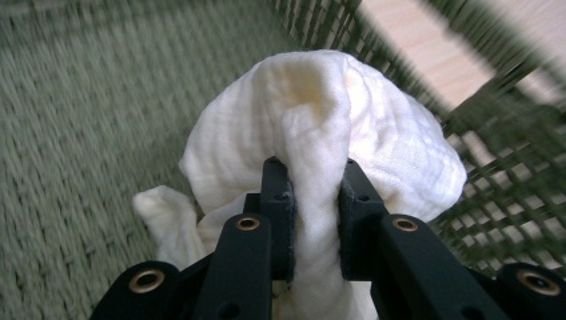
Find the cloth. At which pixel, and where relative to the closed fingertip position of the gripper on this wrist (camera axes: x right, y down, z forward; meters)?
[347,114], offset (0.010, -0.022, -0.025)

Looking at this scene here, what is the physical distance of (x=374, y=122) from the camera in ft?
0.387

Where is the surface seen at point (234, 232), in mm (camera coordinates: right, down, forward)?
(-11, 17, 68)

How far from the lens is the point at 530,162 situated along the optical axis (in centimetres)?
12.3

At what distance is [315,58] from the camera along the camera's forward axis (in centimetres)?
9.4

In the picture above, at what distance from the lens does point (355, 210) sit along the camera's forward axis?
0.076 m

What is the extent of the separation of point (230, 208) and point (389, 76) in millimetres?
125

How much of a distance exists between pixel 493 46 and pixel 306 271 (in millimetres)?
114

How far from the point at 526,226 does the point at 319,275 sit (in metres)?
0.120

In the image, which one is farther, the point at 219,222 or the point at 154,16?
the point at 154,16

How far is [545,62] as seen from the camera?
10.4 cm

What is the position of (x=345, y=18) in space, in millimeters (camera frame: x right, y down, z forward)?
(40, -91, 185)

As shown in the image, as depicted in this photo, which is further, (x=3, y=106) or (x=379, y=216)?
(x=3, y=106)

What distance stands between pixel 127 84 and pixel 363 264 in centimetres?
20.2

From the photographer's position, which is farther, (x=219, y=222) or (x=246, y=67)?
(x=246, y=67)

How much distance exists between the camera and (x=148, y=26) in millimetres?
230

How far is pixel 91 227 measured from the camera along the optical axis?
16.7cm

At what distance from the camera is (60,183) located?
17.5 centimetres
